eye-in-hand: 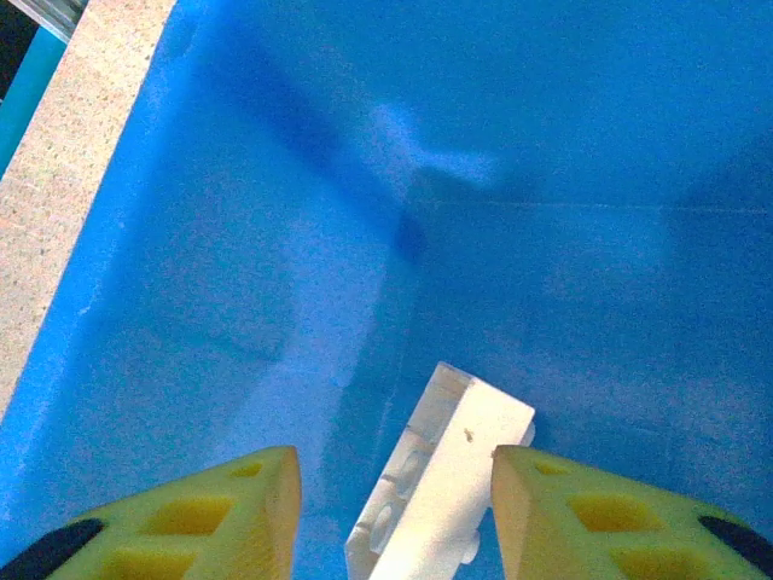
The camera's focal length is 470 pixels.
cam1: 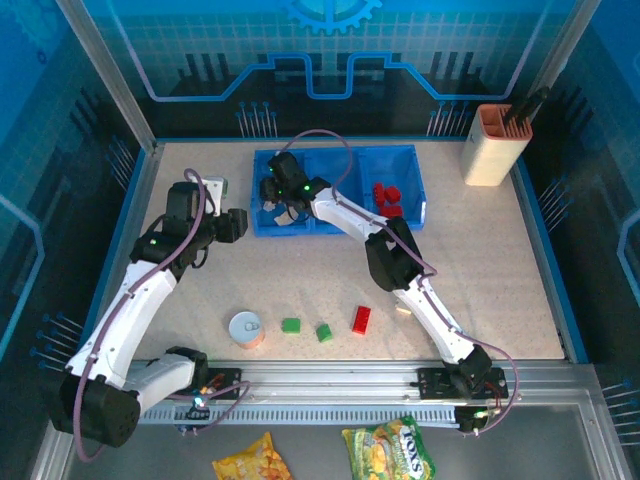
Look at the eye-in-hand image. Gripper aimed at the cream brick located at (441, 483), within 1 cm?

no

